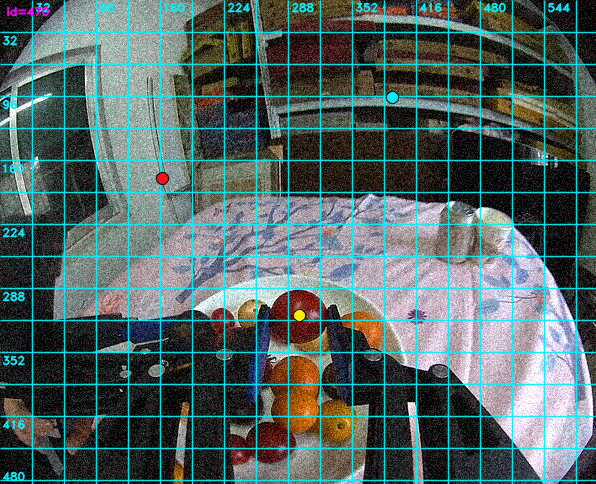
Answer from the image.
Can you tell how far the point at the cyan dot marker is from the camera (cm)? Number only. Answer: 82.3
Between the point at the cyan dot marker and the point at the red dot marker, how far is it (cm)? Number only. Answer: 138.2
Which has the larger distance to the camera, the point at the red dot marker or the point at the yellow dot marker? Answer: point at the red dot marker
